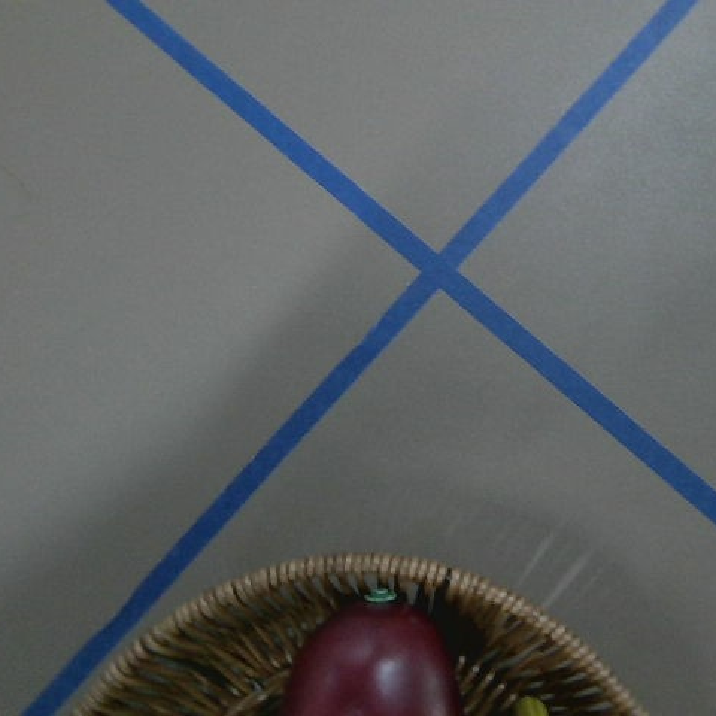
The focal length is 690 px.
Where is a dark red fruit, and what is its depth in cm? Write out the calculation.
Location: (376, 660)
Edge pixels: (299, 653), (446, 653)
Span in pixels = 446 - 299 = 147 px
True span ≈ 5.0 cm
Distance = focal length × true span / span in pixels = 690 × 5.0 / 147 = 23.5 cm
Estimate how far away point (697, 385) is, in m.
0.28
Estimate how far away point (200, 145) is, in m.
0.30
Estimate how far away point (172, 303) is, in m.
0.29
